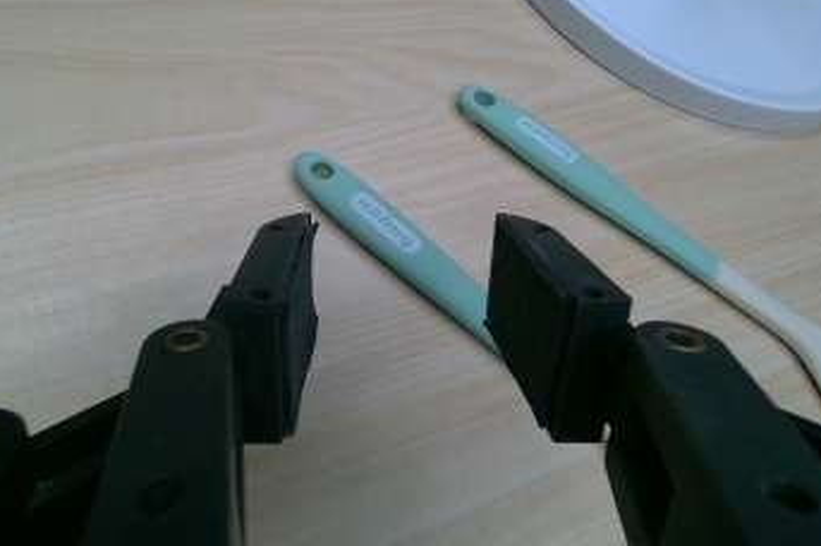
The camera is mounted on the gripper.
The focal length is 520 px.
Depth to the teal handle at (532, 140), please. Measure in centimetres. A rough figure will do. 18
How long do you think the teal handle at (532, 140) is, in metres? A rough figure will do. 0.11
